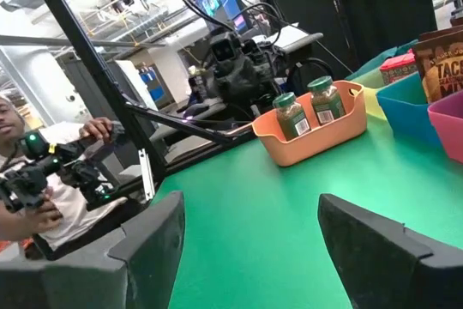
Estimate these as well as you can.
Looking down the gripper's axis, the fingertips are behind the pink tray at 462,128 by 19.0 centimetres.
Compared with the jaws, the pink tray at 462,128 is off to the right.
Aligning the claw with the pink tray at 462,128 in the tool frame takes 23.6 centimetres right and 2.0 centimetres down.
